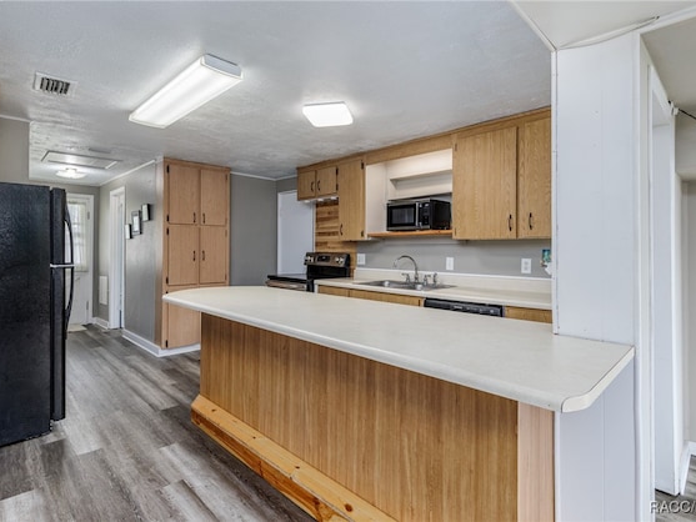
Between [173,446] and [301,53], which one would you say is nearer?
[301,53]

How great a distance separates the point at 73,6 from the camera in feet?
5.45

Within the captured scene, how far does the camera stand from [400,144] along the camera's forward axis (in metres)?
3.80

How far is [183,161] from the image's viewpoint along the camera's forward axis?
15.0ft

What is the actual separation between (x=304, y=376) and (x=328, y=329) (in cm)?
59

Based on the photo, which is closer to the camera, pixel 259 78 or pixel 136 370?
pixel 259 78

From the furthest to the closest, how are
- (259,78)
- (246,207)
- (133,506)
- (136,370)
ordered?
(246,207), (136,370), (259,78), (133,506)

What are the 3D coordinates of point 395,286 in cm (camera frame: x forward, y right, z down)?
(393, 47, 25)

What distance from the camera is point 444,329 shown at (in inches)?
60.5

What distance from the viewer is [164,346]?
4399mm

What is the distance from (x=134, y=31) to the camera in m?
1.85

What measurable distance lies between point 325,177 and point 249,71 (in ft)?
7.65

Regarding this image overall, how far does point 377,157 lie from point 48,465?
3505mm

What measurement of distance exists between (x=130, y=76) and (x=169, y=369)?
2.83 m

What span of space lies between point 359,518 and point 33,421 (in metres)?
2.30

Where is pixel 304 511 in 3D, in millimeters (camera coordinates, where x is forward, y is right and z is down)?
(1869, -208, 1189)

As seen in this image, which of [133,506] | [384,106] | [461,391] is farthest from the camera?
[384,106]

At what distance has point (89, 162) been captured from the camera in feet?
15.3

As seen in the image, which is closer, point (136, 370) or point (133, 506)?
point (133, 506)

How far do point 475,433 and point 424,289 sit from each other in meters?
2.38

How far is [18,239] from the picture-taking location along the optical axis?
2.47 meters

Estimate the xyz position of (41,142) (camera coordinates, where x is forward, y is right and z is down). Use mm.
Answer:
(3778, -2980, -1150)

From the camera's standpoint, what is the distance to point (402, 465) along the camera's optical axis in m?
1.55
